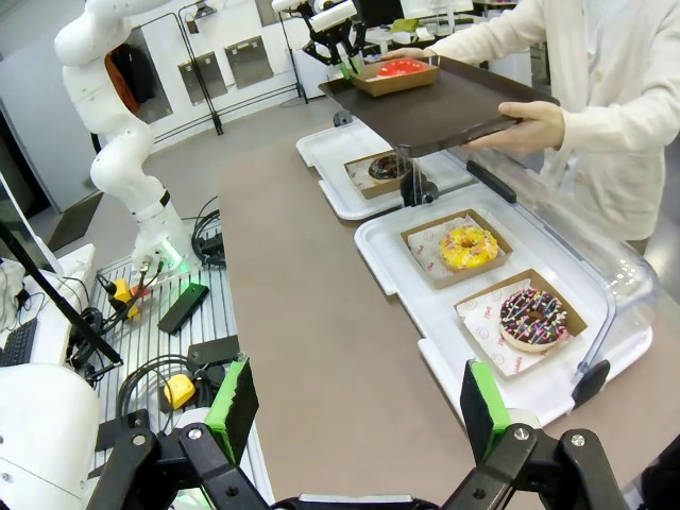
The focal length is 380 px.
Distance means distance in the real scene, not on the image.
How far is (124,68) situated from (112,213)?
1577mm

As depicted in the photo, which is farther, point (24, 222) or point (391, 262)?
point (24, 222)

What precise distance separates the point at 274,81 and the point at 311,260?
12.637ft

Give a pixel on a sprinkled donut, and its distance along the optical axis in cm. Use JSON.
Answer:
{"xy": [531, 317], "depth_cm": 45.6}

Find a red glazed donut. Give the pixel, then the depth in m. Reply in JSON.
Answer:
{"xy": [401, 66], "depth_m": 0.644}

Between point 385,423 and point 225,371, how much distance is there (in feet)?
1.282

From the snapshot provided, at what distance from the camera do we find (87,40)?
23.54 inches

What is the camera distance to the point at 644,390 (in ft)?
1.215

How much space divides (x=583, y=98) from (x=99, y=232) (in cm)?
343.5

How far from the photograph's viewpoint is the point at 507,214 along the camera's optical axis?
0.659m

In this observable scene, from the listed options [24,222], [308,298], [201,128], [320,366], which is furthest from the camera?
[201,128]

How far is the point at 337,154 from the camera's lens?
974mm

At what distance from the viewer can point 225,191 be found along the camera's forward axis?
974 mm

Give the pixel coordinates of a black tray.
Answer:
[446, 106]

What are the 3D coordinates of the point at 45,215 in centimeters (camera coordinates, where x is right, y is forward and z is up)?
(-355.8, 365.0, 58.4)

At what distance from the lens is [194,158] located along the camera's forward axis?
340.2 cm

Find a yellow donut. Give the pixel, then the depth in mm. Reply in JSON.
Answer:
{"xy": [468, 248], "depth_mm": 583}

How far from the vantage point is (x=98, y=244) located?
2711 millimetres

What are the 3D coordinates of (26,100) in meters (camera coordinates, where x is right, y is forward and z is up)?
(-3.326, 2.810, 1.726)

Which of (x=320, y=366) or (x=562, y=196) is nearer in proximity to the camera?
(x=562, y=196)

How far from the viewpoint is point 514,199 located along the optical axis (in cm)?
39.6
